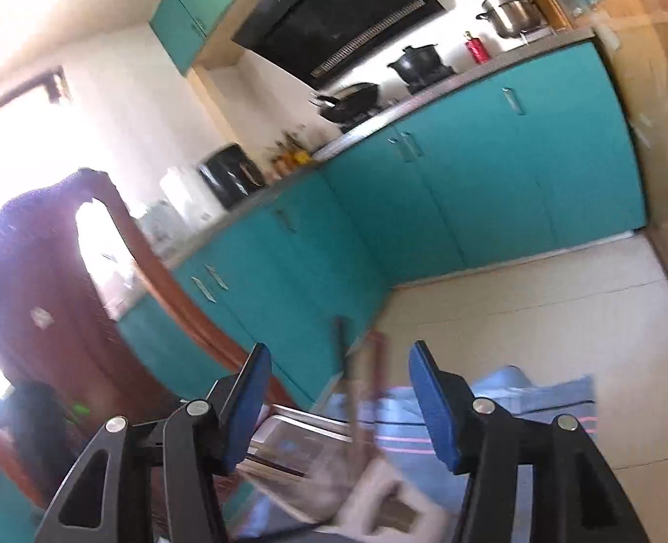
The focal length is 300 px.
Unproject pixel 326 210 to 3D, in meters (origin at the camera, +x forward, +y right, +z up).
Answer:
(1.277, -0.031, 0.263)

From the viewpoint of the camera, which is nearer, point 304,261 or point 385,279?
point 304,261

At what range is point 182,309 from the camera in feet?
1.249

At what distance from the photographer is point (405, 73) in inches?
41.16

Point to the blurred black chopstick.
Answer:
(345, 361)

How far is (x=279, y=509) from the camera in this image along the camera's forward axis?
1.029 feet

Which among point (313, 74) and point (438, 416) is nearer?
point (438, 416)

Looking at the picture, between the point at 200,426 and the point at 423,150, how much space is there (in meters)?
1.130

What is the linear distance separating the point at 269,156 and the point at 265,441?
1.715m

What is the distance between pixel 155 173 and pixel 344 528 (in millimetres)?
1551

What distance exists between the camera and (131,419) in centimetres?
27.9

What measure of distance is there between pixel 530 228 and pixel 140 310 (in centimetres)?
135.1

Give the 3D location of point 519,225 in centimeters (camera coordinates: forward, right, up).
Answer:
(98.9, 70.9, 17.7)

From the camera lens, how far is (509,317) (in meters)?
0.912

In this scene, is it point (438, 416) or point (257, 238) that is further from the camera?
point (257, 238)

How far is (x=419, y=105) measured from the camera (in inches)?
35.78

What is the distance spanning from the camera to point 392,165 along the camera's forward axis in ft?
3.667

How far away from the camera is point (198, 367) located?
80.4 cm
